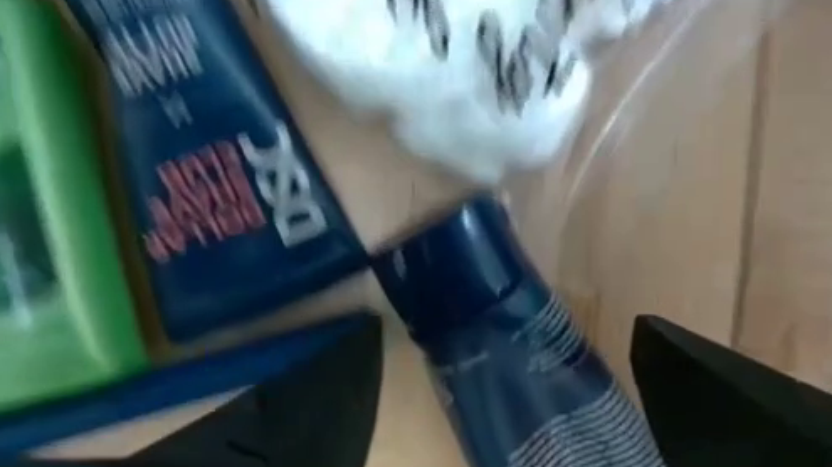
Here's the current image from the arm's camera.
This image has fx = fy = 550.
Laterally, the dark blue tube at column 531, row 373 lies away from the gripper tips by 1 millimeter to the right.
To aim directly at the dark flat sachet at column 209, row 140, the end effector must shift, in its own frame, up.
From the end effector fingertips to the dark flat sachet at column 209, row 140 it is 73 millimeters.
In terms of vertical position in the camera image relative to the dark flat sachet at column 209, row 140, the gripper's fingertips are further down.
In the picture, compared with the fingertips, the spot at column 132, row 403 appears lower.
